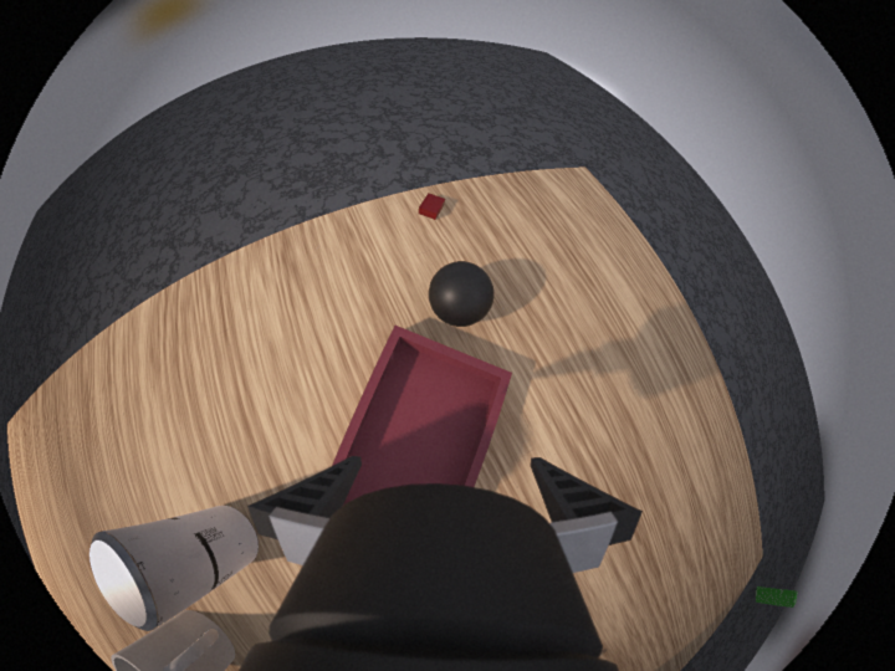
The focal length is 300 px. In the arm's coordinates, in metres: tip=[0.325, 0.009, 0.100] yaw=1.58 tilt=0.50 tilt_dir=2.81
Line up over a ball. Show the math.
Ball: pixel (461, 293)
Spot straight below the gripper: (427, 456)
Gap right in the image ~ 0.017 m
Gap up in the image ~ 0.111 m
Image right, in the arm's axes = (cos(yaw), sin(yaw)) = (cos(1.58), sin(1.58)) = (-0.009, 1.000)
Image up, in the arm's axes = (-sin(yaw), cos(yaw)) = (-1.000, -0.009)
Move = gap right * image right + gap up * image up = 0.017 * (-0.009, 1.000) + 0.111 * (-1.000, -0.009) = (-0.111, 0.016) m
Goal = tip + move = (0.325, 0.009) + (-0.111, 0.016) = (0.214, 0.025) m
Length of the move = sqrt((-0.111)**2 + 0.016**2) = 0.112 m
Lined up before moving (within 0.02 m)? 0.112 >= 0.02, so no
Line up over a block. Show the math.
Block: pixel (431, 206)
Spot straight below the gripper: (427, 456)
Gap right in the image ~ -0.004 m
Gap up in the image ~ 0.234 m
Image right, in the arm's axes = (cos(yaw), sin(yaw)) = (cos(1.58), sin(1.58)) = (-0.009, 1.000)
Image up, in the arm's axes = (-sin(yaw), cos(yaw)) = (-1.000, -0.009)
Move = gap right * image right + gap up * image up = -0.004 * (-0.009, 1.000) + 0.234 * (-1.000, -0.009) = (-0.234, -0.006) m
Goal = tip + move = (0.325, 0.009) + (-0.234, -0.006) = (0.091, 0.003) m
Length of the move = sqrt((-0.234)**2 + (-0.006)**2) = 0.234 m
Lined up before moving (within 0.02 m)? 0.234 >= 0.02, so no
